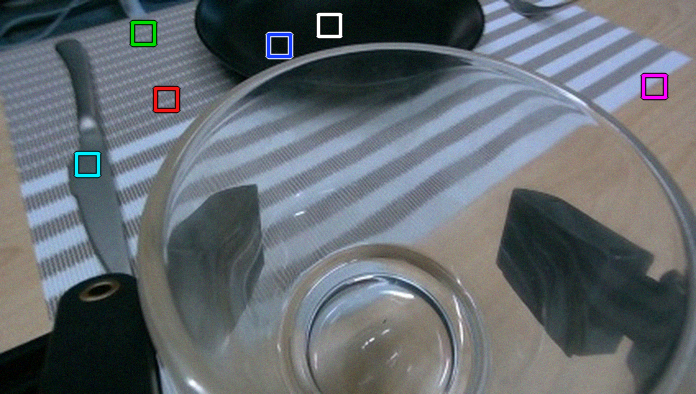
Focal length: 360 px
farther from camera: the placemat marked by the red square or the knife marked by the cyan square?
the placemat
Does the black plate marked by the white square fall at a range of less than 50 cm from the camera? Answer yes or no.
yes
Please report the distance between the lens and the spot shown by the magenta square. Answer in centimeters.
24.9 cm
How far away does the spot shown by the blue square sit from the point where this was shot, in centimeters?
27.0 cm
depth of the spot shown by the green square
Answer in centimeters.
28.5 cm
